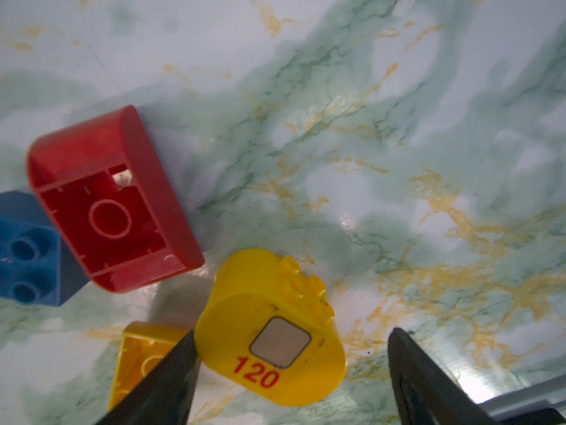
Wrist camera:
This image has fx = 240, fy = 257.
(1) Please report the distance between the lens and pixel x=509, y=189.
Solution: Its depth is about 11.0 cm.
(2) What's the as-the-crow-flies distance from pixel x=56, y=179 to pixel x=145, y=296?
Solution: 6.2 cm or so.
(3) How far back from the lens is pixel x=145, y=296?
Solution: That's 11.8 cm.
